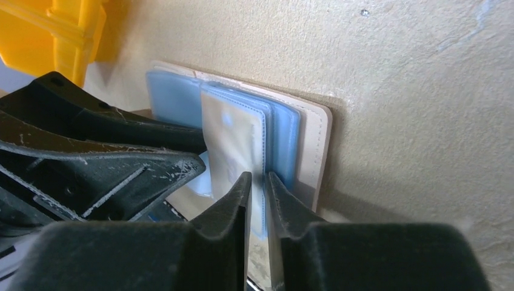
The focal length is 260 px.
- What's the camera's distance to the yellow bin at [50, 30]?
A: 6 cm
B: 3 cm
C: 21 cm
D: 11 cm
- C
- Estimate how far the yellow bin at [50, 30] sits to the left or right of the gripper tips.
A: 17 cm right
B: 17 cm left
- B
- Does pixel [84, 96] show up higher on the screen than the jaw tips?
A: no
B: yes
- B
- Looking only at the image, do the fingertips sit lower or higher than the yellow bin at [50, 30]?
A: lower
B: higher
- A
